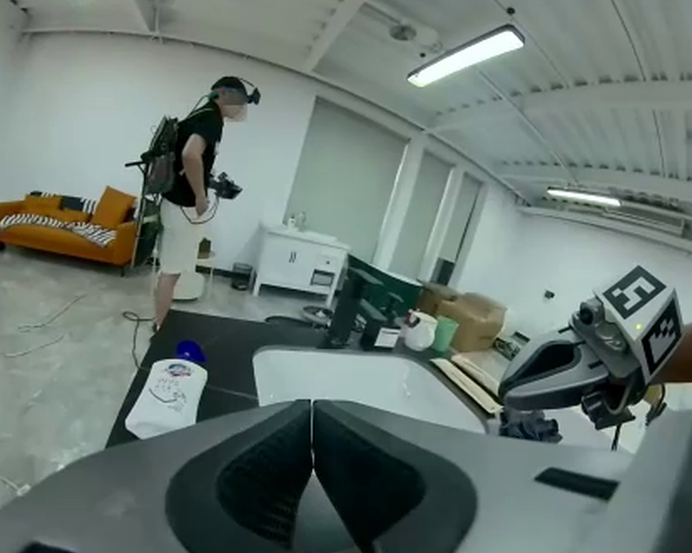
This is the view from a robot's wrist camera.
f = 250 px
I want to know how far the surface at (375, 84) is from the camera. Round it. It's about 2.8 m away.
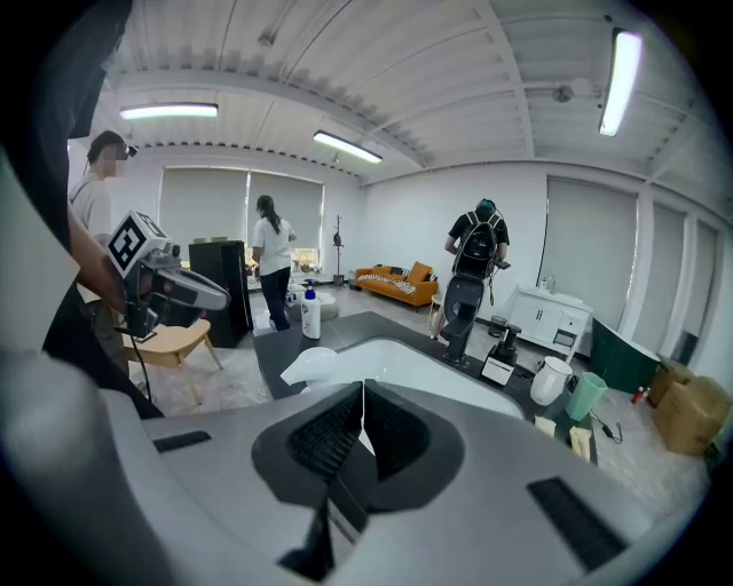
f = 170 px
I want to know how far the surface at (460, 313) is from the camera. Round it. It's about 0.4 m away.
